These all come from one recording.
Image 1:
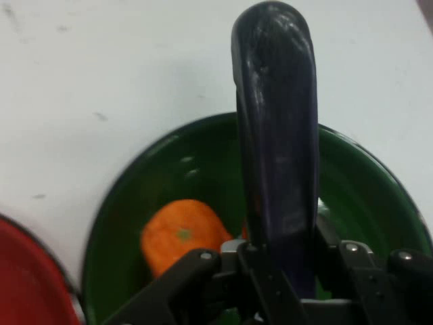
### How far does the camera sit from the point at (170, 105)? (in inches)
Around 13.1 inches

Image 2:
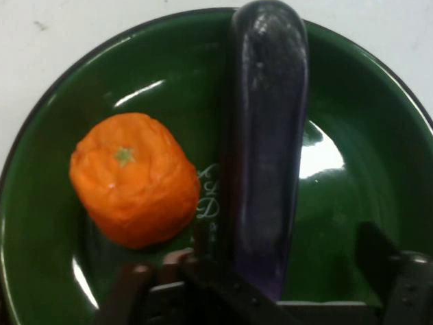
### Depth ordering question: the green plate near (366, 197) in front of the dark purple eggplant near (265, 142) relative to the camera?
No

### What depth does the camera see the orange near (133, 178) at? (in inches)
Around 7.2 inches

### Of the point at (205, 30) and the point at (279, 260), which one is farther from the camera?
The point at (205, 30)

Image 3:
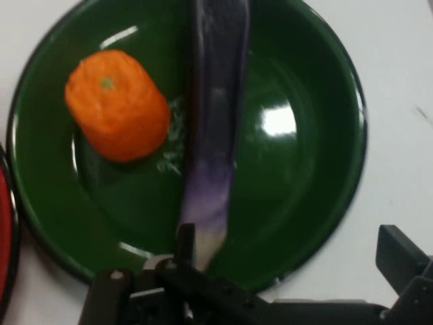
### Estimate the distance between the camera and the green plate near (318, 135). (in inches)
Around 10.7 inches

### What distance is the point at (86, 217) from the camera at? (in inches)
Around 10.2 inches

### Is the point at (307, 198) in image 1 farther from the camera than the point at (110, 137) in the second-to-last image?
No

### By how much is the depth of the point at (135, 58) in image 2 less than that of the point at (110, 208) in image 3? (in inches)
1.4 inches

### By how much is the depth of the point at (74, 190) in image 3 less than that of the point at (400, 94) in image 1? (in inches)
2.5 inches

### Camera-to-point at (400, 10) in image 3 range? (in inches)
Around 12.0 inches

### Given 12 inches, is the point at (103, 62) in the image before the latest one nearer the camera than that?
Yes

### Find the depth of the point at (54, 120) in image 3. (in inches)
Around 10.6 inches

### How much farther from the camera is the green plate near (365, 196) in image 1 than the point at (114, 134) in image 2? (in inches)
3.7 inches

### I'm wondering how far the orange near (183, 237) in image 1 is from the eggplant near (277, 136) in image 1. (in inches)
Around 4.5 inches

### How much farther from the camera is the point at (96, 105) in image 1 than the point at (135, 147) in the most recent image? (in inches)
3.2 inches

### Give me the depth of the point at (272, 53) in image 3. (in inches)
Around 11.3 inches

